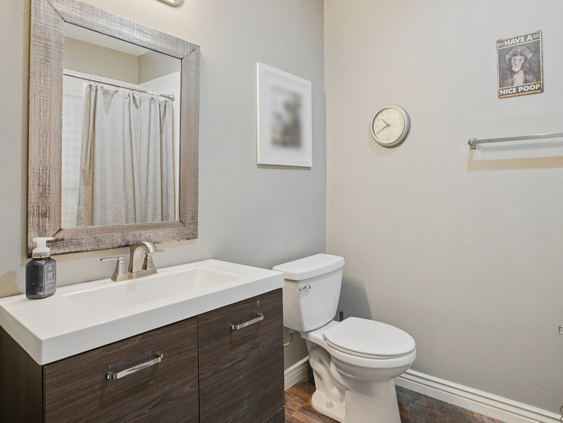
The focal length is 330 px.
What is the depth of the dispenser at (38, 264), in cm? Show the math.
Edge pixels: (40, 237), (40, 299)
Physical size ≈ 19.7 cm
Size in pixels = 299 - 237 = 62 px
Distance from the camera = focal length · physical size / size in pixels = 330 · 19.7 / 62 = 104.9 cm
